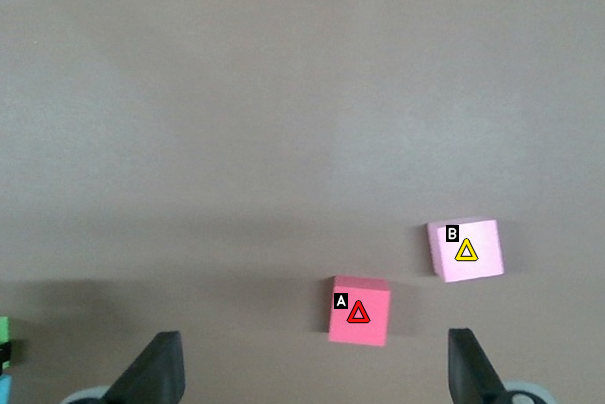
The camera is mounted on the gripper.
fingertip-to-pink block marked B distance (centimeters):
34.6
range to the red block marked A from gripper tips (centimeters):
32.8
